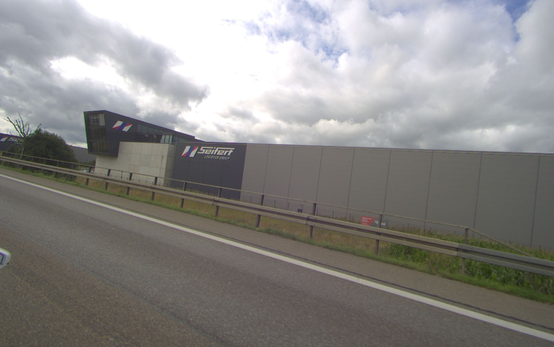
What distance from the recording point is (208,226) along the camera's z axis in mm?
8360

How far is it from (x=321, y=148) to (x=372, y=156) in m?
11.6

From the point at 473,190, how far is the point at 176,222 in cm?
5431

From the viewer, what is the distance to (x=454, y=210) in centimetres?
4992

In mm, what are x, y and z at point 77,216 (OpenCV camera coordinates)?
(-5041, 846, 7144)

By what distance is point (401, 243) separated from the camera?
7399 millimetres

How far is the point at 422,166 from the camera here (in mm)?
53158

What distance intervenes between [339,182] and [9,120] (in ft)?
172

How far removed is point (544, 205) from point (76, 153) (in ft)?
212

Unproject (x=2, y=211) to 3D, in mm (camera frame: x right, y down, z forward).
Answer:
(-6315, 671, 6509)

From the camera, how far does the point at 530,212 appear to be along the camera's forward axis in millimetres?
44420

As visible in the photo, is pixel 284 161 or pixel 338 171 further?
pixel 284 161

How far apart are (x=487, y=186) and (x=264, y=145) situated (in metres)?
47.1

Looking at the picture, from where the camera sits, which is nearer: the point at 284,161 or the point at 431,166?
the point at 431,166

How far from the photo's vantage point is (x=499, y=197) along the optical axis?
46634 mm

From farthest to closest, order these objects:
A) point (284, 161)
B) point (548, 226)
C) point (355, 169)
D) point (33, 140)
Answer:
point (284, 161) → point (355, 169) → point (548, 226) → point (33, 140)

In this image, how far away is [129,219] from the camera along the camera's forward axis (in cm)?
772

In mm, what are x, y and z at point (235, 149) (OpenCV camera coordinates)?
(-11814, -8300, 78421)

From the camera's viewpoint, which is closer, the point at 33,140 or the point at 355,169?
the point at 33,140

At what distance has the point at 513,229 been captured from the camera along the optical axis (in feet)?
149

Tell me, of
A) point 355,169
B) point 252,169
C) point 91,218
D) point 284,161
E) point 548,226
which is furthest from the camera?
point 252,169

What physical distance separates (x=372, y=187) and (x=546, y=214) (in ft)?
86.4

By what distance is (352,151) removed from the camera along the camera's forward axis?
6071 cm
